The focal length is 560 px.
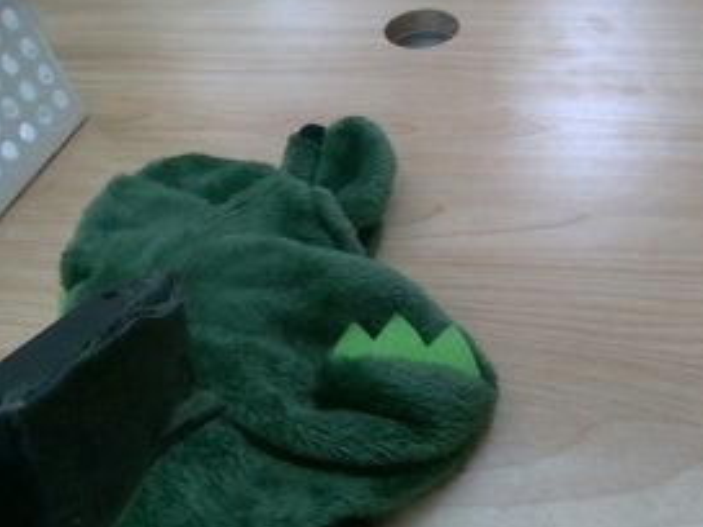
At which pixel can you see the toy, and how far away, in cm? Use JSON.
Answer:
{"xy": [262, 272], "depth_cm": 18.7}

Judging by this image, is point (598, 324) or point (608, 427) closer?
point (608, 427)

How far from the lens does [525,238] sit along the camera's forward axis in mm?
240

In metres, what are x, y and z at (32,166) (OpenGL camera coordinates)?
(-0.170, 0.052, -0.323)

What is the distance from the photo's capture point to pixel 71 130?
1.133ft

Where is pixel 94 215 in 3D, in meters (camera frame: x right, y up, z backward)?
(-0.096, 0.018, -0.226)

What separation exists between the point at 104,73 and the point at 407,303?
0.986ft

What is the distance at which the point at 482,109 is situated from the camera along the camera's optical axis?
301mm

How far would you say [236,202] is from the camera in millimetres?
207

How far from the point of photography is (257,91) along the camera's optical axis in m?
0.347

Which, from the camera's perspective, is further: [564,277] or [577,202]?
[577,202]

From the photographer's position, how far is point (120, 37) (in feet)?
1.373

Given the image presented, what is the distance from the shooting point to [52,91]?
328mm

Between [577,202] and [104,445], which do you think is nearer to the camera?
[104,445]

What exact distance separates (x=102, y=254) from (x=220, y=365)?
7.2cm

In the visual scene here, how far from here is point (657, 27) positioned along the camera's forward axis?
0.323 metres

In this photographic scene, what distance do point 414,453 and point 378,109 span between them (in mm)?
209

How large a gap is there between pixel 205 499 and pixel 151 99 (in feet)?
0.909
